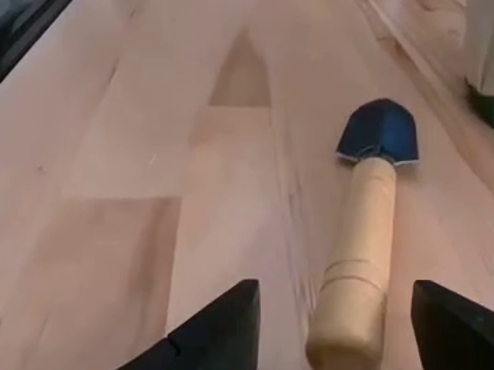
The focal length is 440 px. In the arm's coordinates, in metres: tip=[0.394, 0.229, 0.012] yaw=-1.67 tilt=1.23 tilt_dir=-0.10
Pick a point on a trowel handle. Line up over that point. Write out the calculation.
Trowel handle: pixel (345, 328)
Where the gripper would land: (346, 296)
Offset right in the image ≈ -0.001 m
Offset up in the image ≈ -0.011 m
Image right, in the arm's axes = (cos(yaw), sin(yaw)) = (cos(-1.67), sin(-1.67)) = (-0.099, -0.995)
Image up, in the arm's axes = (-sin(yaw), cos(yaw)) = (0.995, -0.099)
Move = offset right × image right + offset up × image up = -0.001 × (-0.099, -0.995) + (-0.011) × (0.995, -0.099) = (-0.011, 0.002) m
Goal = tip + move = (0.394, 0.229) + (-0.011, 0.002) = (0.383, 0.231) m
Length of the move = √((-0.011)² + 0.002²) = 0.011 m
Lined up already (within 0.02 m)? 0.011 < 0.02, so yes
